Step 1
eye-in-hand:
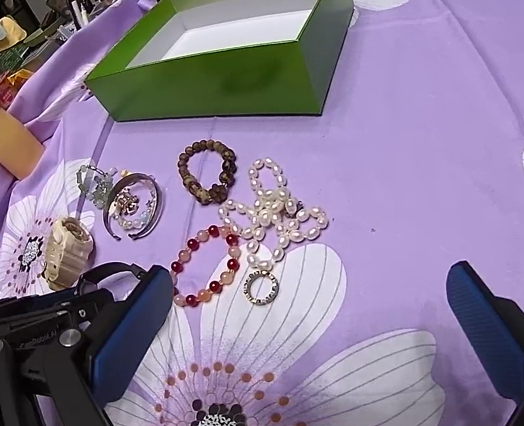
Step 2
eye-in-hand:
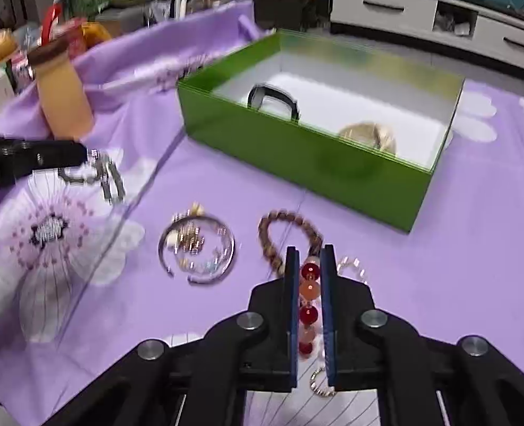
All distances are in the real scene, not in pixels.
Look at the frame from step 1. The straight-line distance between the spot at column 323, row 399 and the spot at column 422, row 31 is 343 millimeters.
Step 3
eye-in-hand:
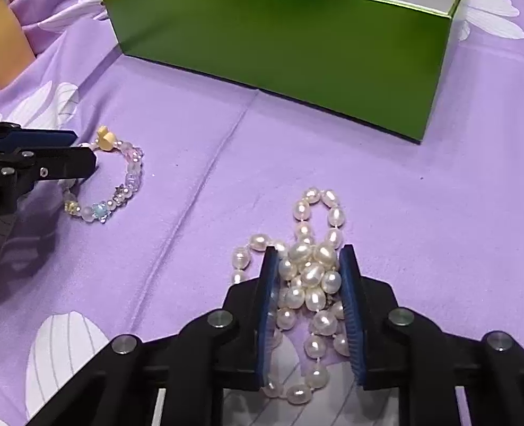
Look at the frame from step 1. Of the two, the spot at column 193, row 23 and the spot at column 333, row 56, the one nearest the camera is the spot at column 333, row 56.
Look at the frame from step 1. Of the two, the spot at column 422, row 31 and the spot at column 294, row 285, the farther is the spot at column 422, row 31.
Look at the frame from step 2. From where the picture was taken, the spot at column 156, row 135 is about 364 millimeters away.
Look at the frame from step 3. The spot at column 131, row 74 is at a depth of 239 millimeters.
